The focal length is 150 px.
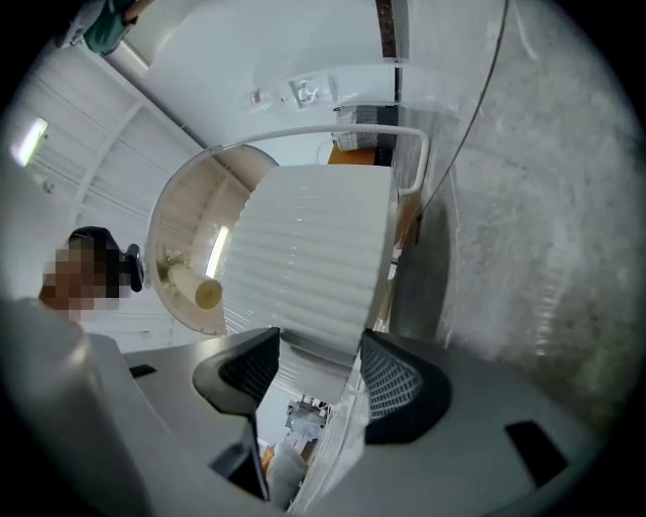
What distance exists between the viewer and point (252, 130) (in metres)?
1.559

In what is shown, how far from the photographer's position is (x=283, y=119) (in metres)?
1.340

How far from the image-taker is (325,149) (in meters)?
1.652

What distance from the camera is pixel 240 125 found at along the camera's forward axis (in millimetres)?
1490

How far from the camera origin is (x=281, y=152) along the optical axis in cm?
188.5

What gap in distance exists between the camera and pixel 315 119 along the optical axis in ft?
4.180
